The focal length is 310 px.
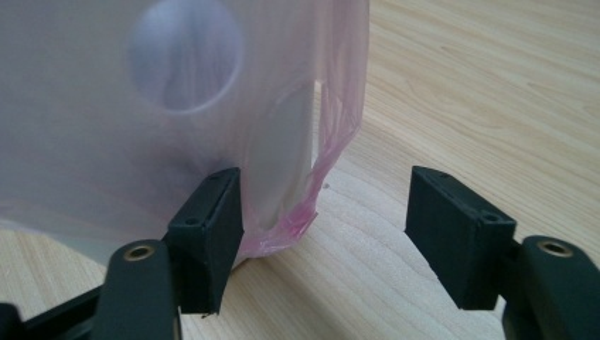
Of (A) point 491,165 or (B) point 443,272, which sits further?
(A) point 491,165

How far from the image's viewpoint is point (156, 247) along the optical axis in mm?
65

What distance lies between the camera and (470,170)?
19.2cm

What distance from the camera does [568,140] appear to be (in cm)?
20.2

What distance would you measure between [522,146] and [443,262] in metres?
0.167

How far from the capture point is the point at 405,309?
0.477 feet

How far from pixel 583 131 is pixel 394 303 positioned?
18.3cm

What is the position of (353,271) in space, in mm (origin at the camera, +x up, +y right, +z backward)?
(-52, 27, -157)

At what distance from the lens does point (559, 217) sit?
0.170 metres

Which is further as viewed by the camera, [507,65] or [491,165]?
[507,65]

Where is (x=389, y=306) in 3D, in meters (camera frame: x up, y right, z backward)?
(-0.065, 0.043, -0.146)

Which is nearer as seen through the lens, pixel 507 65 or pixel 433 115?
pixel 433 115

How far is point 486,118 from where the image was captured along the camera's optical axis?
21.9cm

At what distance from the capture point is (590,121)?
0.696ft

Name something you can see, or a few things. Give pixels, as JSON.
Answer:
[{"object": "pink bag", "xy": [304, 176]}]

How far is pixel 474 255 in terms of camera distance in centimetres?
7.0

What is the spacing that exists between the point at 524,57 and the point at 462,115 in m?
0.101

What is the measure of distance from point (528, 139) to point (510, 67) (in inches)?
3.24
